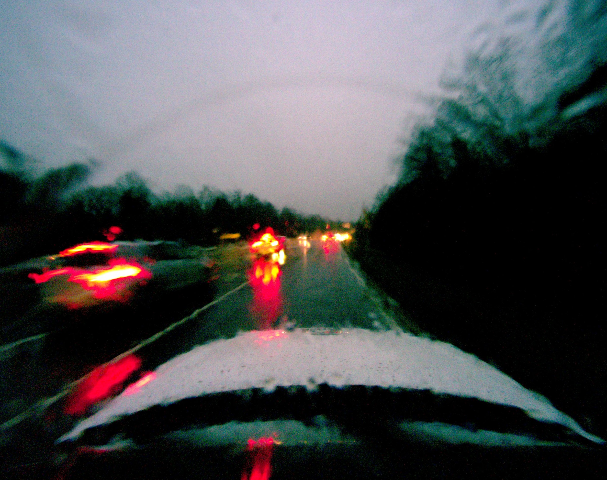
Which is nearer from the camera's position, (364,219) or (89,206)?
(364,219)

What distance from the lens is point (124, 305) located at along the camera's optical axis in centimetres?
461

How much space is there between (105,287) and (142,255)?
36.6 inches

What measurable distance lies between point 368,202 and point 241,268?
20.8 metres

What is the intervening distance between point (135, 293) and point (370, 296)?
5.02 metres

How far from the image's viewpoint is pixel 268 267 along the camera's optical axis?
18.0 metres

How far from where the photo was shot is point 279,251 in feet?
58.7

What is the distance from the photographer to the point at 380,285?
7649 millimetres

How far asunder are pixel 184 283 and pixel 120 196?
2019 inches

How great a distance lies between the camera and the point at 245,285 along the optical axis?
300 inches

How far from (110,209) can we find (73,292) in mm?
57720

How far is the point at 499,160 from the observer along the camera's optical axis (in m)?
9.14

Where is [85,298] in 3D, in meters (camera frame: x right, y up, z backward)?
(-3.52, -0.93, -4.27)

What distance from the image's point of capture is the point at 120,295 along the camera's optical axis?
178 inches

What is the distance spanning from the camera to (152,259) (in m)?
5.32

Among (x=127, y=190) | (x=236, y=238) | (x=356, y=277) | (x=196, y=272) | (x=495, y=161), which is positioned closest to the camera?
(x=196, y=272)

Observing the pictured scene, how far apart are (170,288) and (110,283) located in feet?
5.10

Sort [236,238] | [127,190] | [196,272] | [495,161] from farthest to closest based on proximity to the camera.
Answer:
[127,190] > [236,238] > [495,161] > [196,272]

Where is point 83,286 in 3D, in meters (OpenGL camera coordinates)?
(-3.61, -0.75, -4.33)

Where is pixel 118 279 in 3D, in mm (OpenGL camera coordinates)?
(-3219, -666, -4568)

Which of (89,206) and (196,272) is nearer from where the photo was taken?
(196,272)

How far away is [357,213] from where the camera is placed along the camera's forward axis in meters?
19.4

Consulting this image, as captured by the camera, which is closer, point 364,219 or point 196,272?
point 196,272
